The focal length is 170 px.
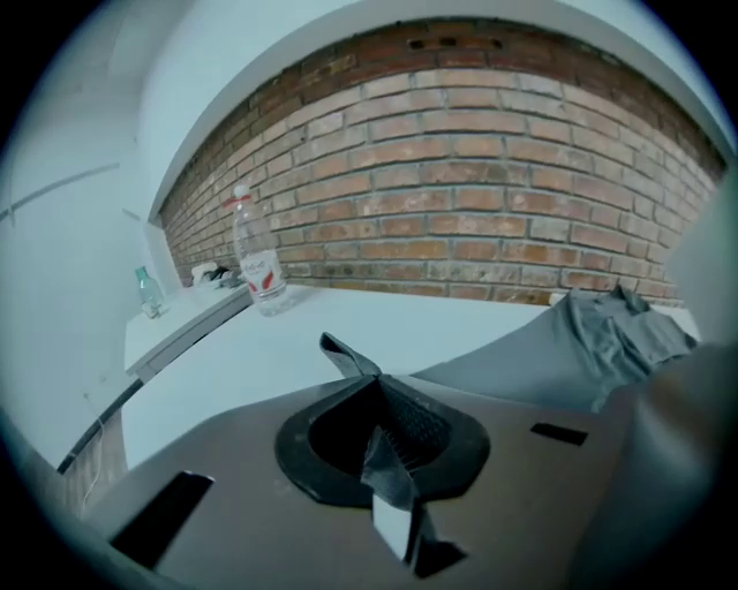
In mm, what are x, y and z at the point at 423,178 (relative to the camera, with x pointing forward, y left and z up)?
(348, -116, 264)

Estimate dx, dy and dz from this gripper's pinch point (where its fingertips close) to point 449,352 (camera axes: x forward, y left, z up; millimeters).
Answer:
(138, -110, -39)

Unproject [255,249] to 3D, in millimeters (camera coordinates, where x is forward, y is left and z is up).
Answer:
(341, 265, 98)

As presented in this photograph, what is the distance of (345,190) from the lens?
16.47 inches

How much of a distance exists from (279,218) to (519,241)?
2.316 feet

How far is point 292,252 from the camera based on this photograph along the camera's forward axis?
56.9cm

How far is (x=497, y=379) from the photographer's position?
18.6cm

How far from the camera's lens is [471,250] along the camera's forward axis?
386 mm

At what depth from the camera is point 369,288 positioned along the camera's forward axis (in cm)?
52.8

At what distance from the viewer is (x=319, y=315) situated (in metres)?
0.390

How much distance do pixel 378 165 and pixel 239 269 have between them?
0.785 meters

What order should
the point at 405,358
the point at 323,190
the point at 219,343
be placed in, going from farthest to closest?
the point at 323,190 → the point at 219,343 → the point at 405,358

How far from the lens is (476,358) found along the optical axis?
0.735 feet

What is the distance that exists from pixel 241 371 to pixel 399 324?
12.00 inches

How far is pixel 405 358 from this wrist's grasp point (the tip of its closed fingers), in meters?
0.154

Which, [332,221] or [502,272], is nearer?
[502,272]

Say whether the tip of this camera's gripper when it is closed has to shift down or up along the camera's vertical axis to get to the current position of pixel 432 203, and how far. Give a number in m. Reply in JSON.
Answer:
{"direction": "up", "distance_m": 0.263}

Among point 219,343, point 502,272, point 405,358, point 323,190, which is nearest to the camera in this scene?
point 405,358

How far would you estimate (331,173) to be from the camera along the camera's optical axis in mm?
406

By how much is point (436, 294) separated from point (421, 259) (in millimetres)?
107

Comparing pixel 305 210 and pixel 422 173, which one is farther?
pixel 305 210

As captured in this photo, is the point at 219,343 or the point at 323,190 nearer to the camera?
the point at 219,343

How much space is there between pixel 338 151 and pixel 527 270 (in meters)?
0.572

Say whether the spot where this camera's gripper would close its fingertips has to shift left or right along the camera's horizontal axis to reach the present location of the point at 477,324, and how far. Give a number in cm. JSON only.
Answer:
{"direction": "right", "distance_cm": 18.8}

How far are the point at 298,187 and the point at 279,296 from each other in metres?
0.334

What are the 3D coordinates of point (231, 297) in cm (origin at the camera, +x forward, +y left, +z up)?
(55.3, 54.1, -2.0)

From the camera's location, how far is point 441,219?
0.378 metres
